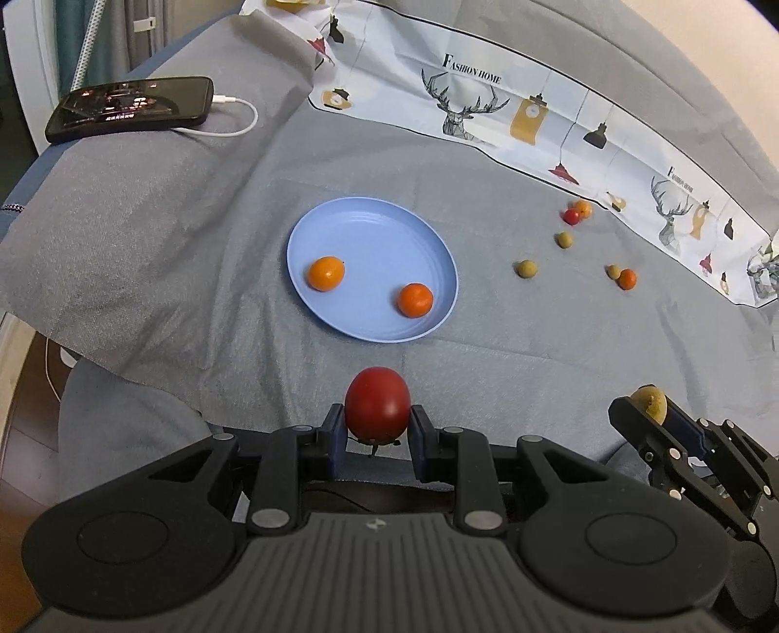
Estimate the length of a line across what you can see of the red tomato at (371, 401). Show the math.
Actual size ≈ 2.9 cm
Opposite edges: (352, 381), (403, 433)
Size in pixels = sqrt((403 - 352)^2 + (433 - 381)^2) = 73 px
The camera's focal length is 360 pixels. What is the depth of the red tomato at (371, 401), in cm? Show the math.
Distance = focal length * actual size / size in pixels = 360 * 2.9 / 73 = 14.3 cm
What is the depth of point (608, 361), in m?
0.449
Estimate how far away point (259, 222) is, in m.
0.392
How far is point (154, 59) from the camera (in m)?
0.267
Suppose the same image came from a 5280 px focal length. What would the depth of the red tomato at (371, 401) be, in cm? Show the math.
Distance = focal length * actual size / size in pixels = 5280 * 2.9 / 73 = 209.8 cm
